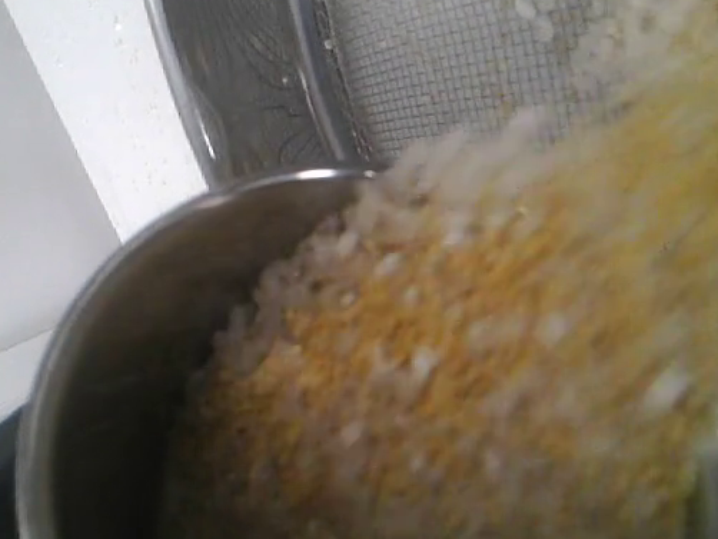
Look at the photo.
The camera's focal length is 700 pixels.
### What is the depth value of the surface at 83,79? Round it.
0.38 m

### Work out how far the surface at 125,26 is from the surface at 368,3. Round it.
0.18 m

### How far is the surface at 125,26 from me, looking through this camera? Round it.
0.31 m

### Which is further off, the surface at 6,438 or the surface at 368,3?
the surface at 368,3

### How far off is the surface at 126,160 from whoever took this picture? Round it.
0.38 m

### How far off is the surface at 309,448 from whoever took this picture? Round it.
0.09 m

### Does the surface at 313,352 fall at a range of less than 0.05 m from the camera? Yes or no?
no

